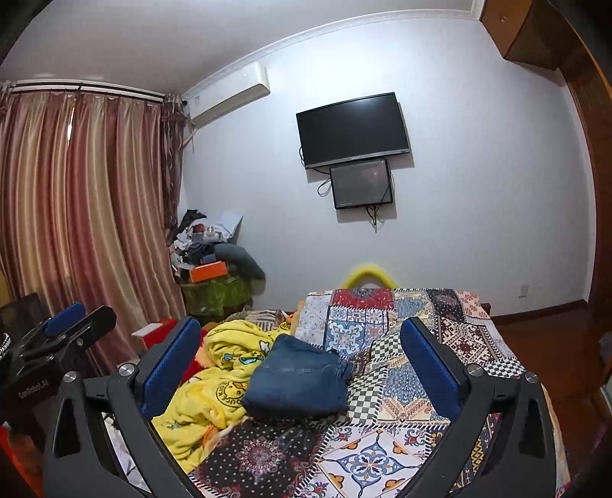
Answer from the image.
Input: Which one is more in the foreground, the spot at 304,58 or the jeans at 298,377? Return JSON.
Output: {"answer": "jeans at 298,377"}
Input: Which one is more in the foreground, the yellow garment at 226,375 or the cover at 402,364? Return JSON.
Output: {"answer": "cover"}
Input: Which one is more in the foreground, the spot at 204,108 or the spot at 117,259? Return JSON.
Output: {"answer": "spot at 117,259"}
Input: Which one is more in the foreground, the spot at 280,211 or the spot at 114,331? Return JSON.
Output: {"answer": "spot at 114,331"}
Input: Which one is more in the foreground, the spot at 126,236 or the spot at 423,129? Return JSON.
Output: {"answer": "spot at 423,129"}
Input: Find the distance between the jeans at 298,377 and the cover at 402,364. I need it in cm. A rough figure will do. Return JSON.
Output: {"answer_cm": 26}
